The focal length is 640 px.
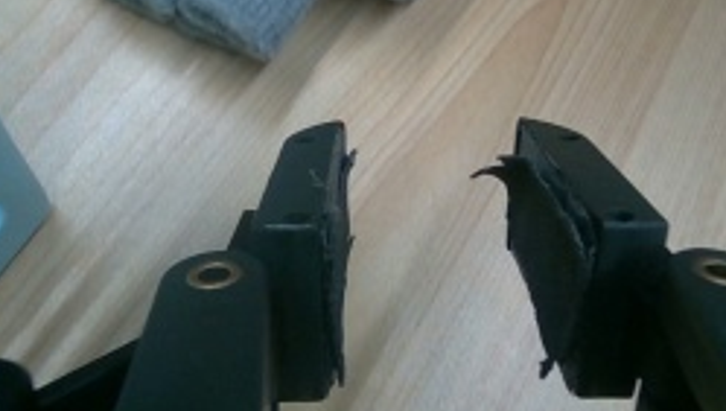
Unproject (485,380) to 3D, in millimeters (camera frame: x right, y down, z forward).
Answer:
(27, 39, 142)

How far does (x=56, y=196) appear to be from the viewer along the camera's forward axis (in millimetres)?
142

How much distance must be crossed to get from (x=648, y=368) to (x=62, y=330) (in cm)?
11.1

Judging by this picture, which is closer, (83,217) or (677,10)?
(83,217)

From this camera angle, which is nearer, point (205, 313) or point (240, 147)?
point (205, 313)

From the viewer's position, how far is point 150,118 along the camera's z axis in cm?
15.2

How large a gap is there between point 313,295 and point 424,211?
78mm

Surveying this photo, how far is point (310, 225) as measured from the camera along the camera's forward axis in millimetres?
77

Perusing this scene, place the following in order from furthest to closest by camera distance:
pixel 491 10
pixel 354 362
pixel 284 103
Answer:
1. pixel 491 10
2. pixel 284 103
3. pixel 354 362

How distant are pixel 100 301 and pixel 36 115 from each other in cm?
4.7

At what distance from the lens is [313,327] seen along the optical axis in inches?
3.22

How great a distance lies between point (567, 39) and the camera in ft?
0.592

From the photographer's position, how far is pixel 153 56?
15.8 centimetres

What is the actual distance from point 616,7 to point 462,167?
78 millimetres

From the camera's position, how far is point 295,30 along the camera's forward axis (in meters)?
0.167

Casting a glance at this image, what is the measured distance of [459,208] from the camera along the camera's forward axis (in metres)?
0.156

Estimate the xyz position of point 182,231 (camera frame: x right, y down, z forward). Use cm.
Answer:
(-4.0, 0.6, 14.3)

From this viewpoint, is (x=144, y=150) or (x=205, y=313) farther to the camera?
(x=144, y=150)

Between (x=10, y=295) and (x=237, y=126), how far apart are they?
61 millimetres

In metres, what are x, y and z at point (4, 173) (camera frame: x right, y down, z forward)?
(-0.062, -0.006, 0.112)

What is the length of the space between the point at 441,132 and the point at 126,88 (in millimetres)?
78

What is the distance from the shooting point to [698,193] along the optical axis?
168mm

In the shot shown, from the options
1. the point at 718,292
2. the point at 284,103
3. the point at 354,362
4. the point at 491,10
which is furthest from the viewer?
the point at 491,10
